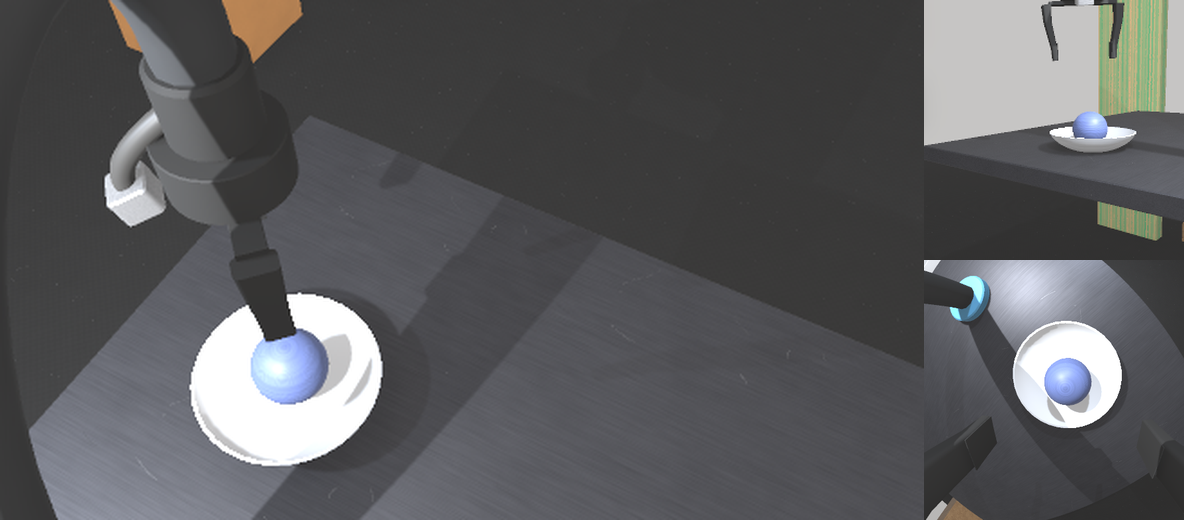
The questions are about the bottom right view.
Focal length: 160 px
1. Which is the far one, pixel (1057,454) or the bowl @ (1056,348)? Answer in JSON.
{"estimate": "pixel (1057,454)"}
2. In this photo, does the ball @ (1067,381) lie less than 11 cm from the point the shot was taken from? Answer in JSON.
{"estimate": false}
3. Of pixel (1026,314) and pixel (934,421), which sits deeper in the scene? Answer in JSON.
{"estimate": "pixel (934,421)"}
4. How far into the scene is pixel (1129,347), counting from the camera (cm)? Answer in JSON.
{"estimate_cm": 22.5}
